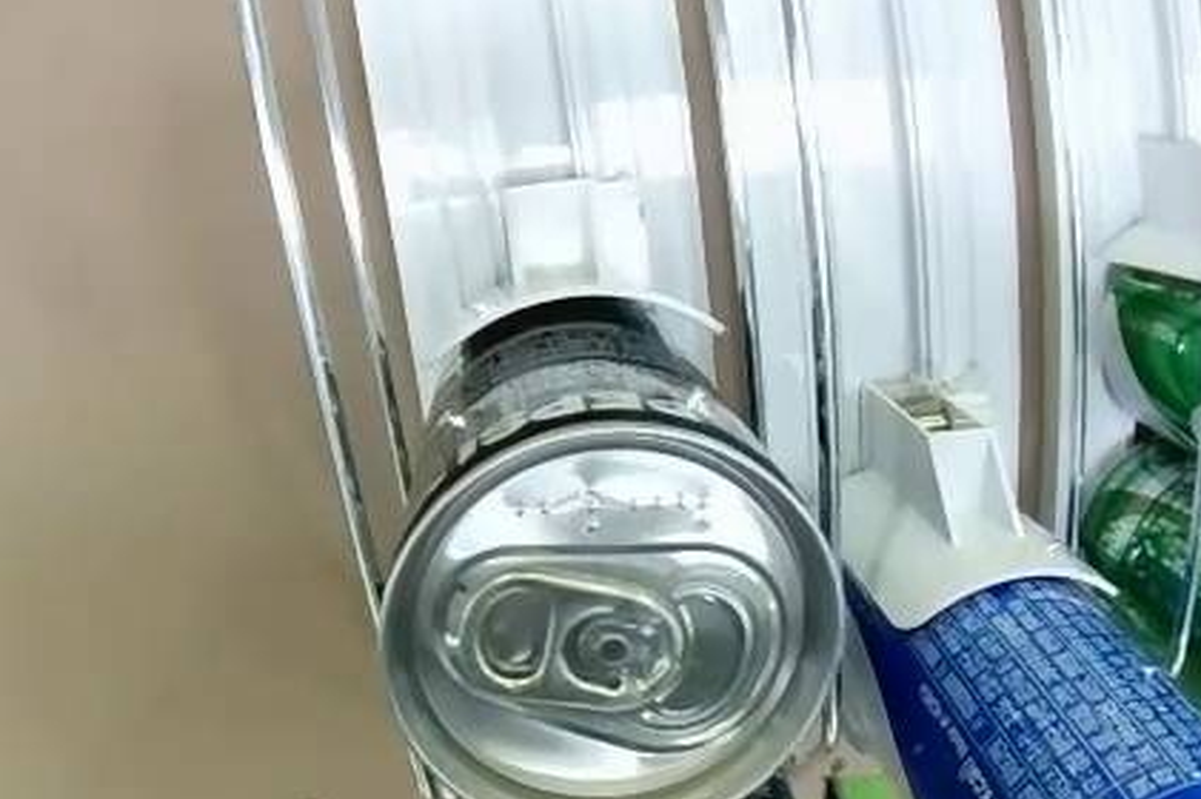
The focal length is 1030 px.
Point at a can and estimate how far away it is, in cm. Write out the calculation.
Location: (609, 623)
Edge pixels: (406, 737), (758, 442)
Size in the image = sqrt((758 - 406)^2 + (737 - 442)^2) = 459 px
Real size ≈ 5.1 cm
Distance from the camera = focal length * real size / size in the image = 1030 * 5.1 / 459 = 11.4 cm
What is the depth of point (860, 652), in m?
0.20
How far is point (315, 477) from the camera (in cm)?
23.9
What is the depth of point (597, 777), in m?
0.12
